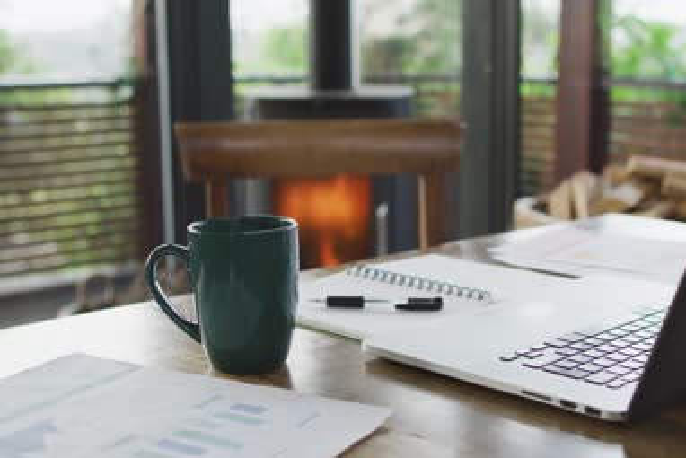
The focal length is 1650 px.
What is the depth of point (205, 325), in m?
1.219
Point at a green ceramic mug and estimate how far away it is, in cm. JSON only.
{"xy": [237, 290], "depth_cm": 120.6}
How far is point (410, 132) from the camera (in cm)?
192.0
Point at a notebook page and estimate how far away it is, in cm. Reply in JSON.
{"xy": [392, 291], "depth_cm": 142.4}
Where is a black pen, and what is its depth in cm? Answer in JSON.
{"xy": [379, 300], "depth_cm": 137.7}
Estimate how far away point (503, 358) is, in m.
1.212
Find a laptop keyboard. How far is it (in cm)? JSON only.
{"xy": [598, 351], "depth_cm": 122.5}
